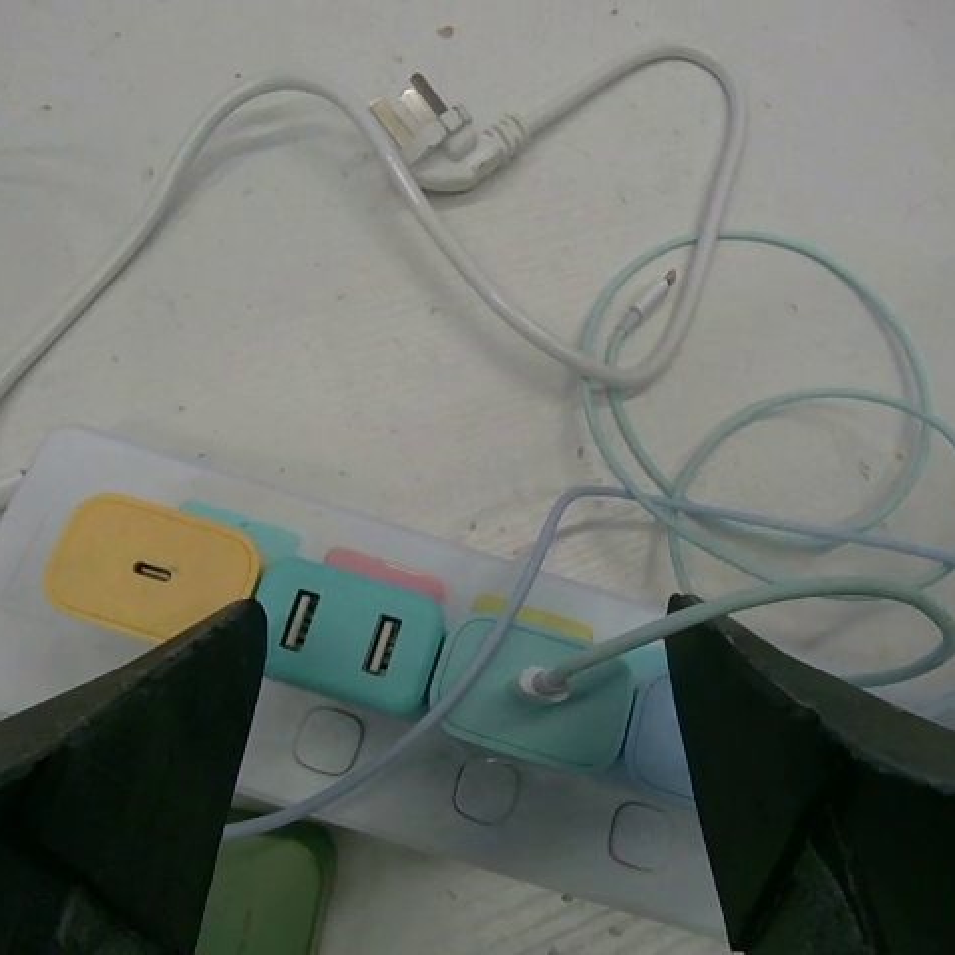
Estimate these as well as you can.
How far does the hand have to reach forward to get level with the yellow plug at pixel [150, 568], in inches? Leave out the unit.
0.7
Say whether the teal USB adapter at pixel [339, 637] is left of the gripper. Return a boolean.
true
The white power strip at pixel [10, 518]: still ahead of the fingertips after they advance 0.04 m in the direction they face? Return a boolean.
true
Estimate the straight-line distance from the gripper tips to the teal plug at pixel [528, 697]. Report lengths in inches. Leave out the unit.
1.1
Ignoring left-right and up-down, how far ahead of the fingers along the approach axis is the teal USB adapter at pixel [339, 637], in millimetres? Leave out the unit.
6
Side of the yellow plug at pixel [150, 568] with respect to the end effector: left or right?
left
